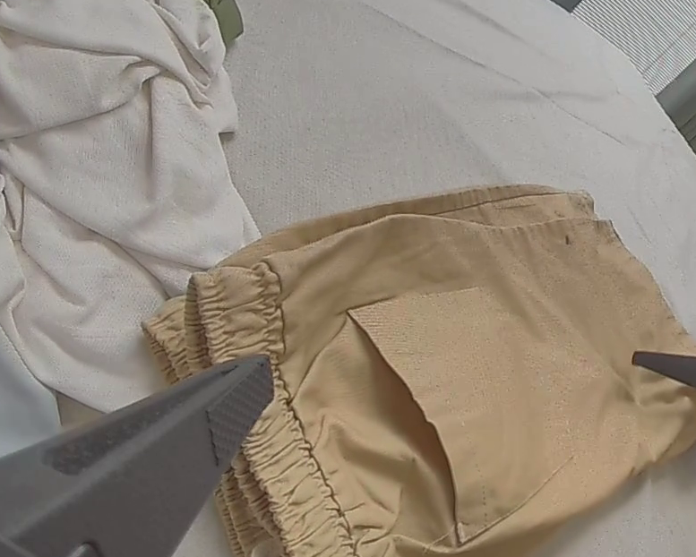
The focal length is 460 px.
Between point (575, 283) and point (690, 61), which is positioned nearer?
point (575, 283)

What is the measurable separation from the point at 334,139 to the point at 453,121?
0.510 feet

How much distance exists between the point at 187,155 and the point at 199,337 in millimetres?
88

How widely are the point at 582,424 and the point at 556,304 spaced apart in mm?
113

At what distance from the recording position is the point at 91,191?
19.6 centimetres

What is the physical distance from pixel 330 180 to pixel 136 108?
0.14 metres

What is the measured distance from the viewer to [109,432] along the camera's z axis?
69 mm

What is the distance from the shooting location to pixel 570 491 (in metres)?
0.23

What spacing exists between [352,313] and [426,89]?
0.995 ft

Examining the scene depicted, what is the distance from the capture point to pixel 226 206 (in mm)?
244

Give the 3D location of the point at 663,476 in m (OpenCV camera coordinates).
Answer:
(0.240, 0.182, 0.328)

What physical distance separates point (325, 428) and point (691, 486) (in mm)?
354

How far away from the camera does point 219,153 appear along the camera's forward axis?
24.8cm

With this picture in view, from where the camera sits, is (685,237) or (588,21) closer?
(685,237)

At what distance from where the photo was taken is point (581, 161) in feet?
1.81

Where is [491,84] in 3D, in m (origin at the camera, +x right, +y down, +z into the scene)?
(0.172, -0.235, 0.518)

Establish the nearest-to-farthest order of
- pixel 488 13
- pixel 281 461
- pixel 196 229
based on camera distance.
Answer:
pixel 281 461, pixel 196 229, pixel 488 13

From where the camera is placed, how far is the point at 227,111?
28.0 centimetres

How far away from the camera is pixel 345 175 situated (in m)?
0.33

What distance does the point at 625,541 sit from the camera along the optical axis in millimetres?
281

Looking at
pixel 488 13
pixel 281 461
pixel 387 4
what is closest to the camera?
pixel 281 461

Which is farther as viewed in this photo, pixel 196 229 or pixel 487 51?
pixel 487 51

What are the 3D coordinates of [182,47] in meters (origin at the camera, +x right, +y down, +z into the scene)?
(-0.104, -0.128, 0.253)
